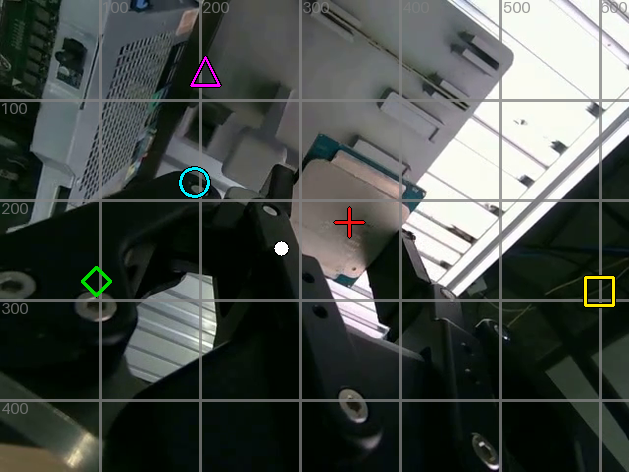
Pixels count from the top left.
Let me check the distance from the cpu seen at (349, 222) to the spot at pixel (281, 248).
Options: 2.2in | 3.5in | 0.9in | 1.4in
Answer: 2.2in
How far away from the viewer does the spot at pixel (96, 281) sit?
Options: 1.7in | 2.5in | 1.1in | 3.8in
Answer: 2.5in
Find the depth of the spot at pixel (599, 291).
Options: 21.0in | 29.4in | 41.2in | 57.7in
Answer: 57.7in
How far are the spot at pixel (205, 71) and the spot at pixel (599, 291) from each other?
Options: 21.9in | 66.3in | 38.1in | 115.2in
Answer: 66.3in
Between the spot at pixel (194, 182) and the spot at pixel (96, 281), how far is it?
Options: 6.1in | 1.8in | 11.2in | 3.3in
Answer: 1.8in
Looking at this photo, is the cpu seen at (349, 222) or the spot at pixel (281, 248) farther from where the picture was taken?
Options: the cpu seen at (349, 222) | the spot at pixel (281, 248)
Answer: the cpu seen at (349, 222)
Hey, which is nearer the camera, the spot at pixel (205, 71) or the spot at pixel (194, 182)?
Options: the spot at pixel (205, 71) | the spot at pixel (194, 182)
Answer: the spot at pixel (194, 182)
